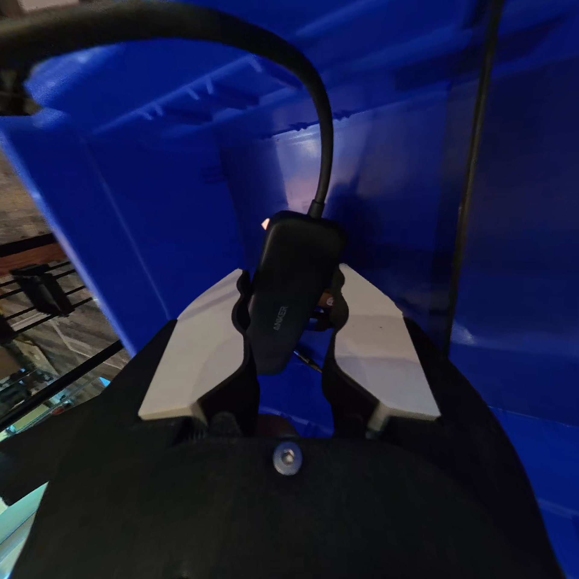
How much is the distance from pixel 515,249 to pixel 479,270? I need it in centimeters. 1.6 cm.
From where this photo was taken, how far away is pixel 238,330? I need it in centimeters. 8.6 cm.
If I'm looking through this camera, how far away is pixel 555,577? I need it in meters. 0.039 m.
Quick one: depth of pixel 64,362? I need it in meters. 3.694 m.
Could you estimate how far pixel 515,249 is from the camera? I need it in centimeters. 11.7 cm.
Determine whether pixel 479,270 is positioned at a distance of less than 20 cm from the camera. Yes.
